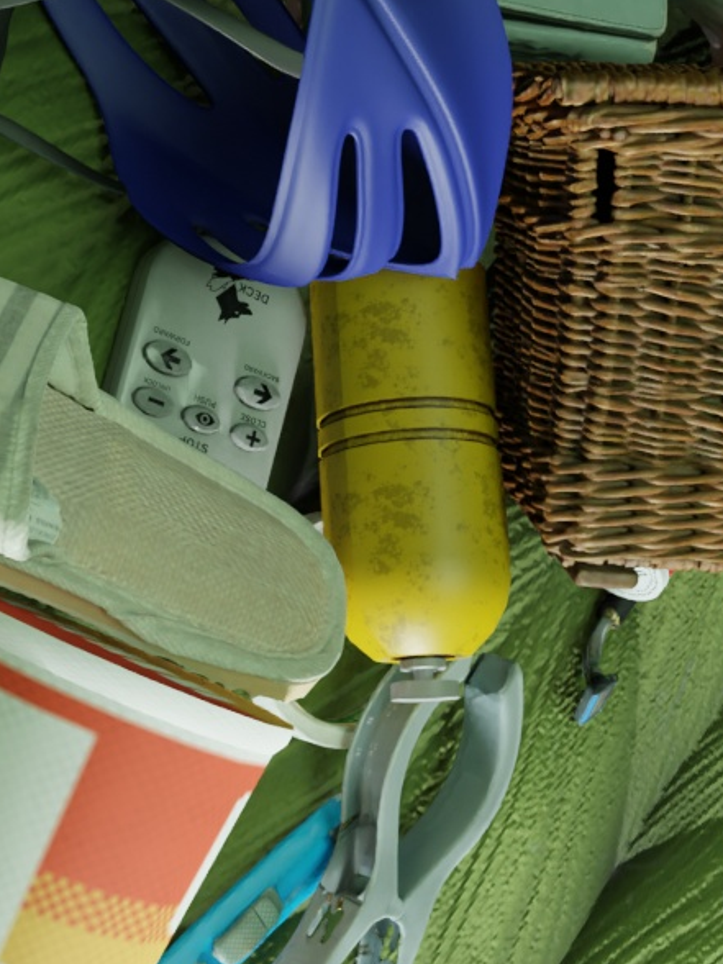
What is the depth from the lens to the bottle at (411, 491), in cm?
57.3
